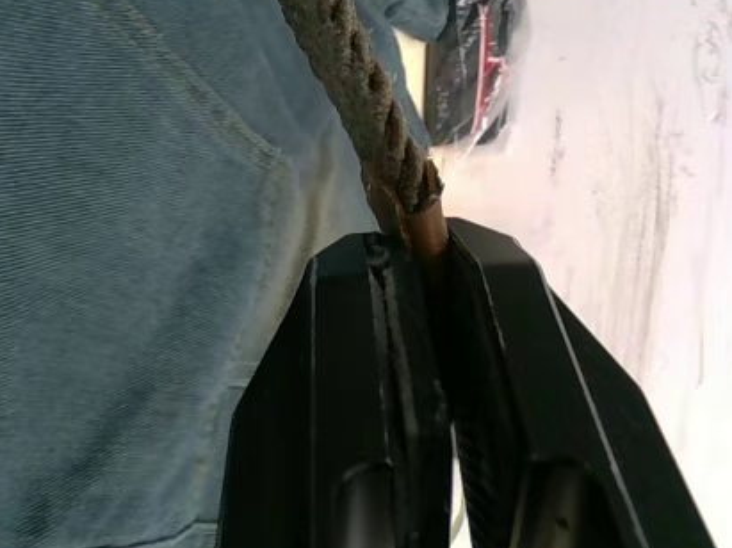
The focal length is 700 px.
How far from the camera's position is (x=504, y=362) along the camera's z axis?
66mm

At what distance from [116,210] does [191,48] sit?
0.197 feet

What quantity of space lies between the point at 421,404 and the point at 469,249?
0.022 meters

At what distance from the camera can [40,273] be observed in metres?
0.174

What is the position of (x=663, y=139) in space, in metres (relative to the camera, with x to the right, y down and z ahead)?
(0.260, -0.118, 0.609)

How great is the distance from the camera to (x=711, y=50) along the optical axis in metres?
0.593

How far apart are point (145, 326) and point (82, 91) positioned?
0.074m

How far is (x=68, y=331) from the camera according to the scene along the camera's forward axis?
0.610 feet

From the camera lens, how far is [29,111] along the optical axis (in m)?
0.162

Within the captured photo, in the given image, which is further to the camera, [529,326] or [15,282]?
[15,282]

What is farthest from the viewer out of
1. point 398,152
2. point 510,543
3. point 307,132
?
point 307,132

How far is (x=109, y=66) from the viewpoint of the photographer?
18.6cm

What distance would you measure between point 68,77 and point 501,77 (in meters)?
0.441

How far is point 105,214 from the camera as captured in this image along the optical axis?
0.638 ft

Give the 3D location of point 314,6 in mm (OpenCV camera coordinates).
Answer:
(-7, -35, 89)

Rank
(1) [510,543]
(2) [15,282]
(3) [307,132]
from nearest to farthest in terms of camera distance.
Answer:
(1) [510,543] → (2) [15,282] → (3) [307,132]

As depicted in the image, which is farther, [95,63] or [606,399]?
[95,63]

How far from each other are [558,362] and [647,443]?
10 mm

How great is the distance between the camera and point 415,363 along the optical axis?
7.0cm

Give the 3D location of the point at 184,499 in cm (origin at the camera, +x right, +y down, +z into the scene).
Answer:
(-6.4, 7.9, 25.0)

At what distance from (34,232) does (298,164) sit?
0.151 meters

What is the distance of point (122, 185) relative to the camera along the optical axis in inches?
7.84

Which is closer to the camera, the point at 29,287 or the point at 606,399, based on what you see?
the point at 606,399
